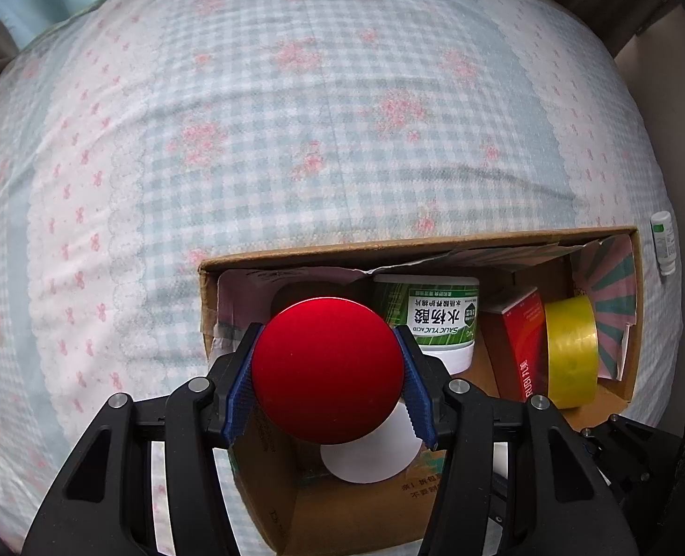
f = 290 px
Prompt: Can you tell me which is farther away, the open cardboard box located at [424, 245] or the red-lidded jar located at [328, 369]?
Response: the open cardboard box

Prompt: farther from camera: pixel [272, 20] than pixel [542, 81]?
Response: no

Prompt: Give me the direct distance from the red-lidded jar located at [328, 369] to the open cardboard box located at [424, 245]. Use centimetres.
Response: 6.0 cm

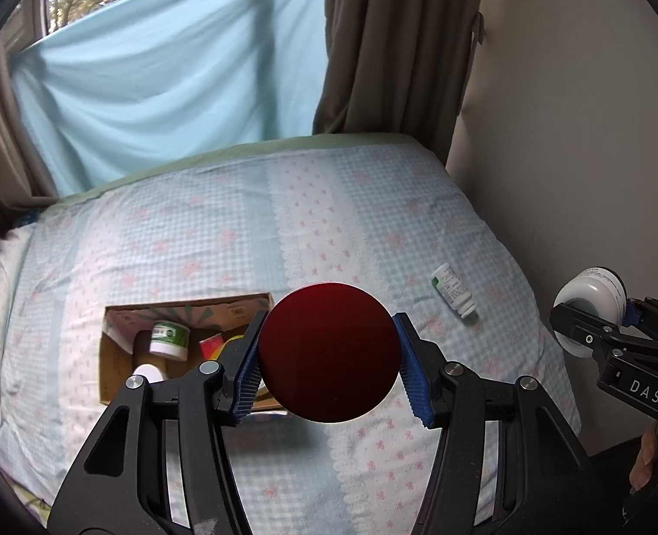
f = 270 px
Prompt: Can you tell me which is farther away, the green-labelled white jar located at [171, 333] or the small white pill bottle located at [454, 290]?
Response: the small white pill bottle

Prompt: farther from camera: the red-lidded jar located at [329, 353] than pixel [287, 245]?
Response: no

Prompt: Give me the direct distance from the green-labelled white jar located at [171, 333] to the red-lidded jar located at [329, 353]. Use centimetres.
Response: 38.6 cm

